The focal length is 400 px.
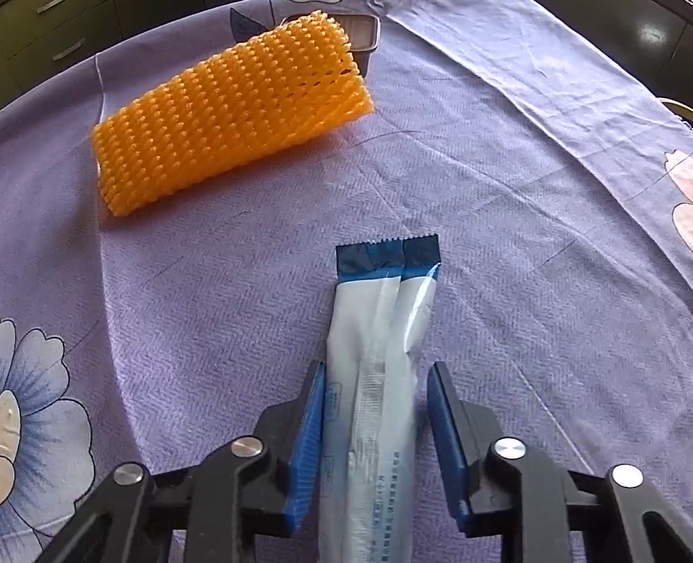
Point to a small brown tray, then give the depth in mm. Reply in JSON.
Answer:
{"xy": [367, 31], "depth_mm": 221}

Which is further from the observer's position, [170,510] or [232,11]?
[232,11]

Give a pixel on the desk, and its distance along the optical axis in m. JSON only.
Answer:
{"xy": [540, 217], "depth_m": 0.170}

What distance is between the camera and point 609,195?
18.0cm

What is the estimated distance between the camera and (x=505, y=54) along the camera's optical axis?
0.856ft

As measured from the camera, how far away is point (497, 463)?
0.073 m

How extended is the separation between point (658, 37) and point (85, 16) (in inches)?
69.04

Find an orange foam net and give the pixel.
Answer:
(233, 114)

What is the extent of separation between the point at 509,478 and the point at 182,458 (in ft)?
0.334

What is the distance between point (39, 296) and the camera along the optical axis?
0.483ft

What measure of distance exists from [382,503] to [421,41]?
0.301 m

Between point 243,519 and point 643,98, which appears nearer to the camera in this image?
point 243,519

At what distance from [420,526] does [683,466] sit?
11.5cm

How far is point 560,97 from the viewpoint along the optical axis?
0.759 feet

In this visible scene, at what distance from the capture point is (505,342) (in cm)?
13.8

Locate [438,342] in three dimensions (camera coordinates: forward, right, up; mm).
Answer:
(139, 33, -22)

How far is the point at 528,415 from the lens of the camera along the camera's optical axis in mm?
123

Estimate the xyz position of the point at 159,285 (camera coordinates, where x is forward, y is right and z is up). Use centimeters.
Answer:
(15.1, -7.8, -0.2)

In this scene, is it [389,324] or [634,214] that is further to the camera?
[634,214]

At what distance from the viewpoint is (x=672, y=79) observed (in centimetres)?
49.9
